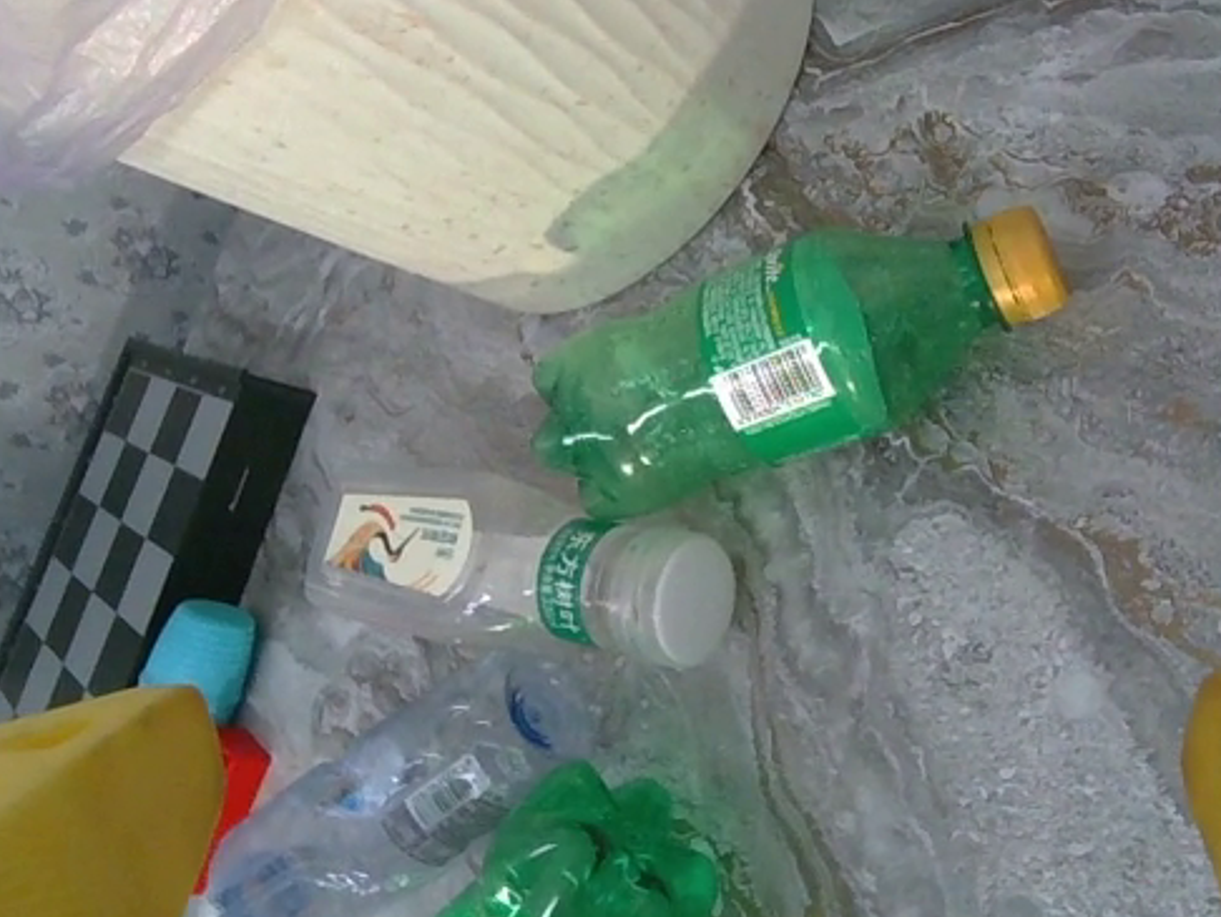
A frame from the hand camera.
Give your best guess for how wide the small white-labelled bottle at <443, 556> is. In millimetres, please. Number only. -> 49
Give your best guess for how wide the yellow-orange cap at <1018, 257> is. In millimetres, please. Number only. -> 18
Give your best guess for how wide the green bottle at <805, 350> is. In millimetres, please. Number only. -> 56
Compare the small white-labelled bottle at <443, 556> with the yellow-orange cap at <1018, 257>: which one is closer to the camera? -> yellow-orange cap
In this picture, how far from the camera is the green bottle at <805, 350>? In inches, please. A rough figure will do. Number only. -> 10
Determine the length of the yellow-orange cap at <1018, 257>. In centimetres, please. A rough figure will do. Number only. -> 3
